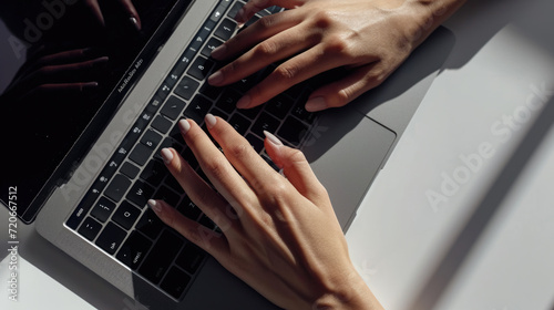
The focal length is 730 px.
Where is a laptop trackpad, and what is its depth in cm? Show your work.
Location: (347, 156)
Opposite edges: (344, 230), (350, 109)
Size in pixels = √((350 - 344)² + (230 - 109)²) = 121 px
True size ≈ 9.2 cm
Distance = focal length · true size / size in pixels = 730 · 9.2 / 121 = 55.5 cm
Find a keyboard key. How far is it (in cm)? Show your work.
Location: (161, 257)
Opposite edges: (146, 278), (175, 235)
Size in pixels = √((175 - 146)² + (278 - 235)²) = 52 px
True size ≈ 3.7 cm
Distance = focal length · true size / size in pixels = 730 · 3.7 / 52 = 51.9 cm
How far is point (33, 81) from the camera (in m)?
0.486
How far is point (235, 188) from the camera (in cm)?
52.8
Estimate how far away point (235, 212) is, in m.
0.536
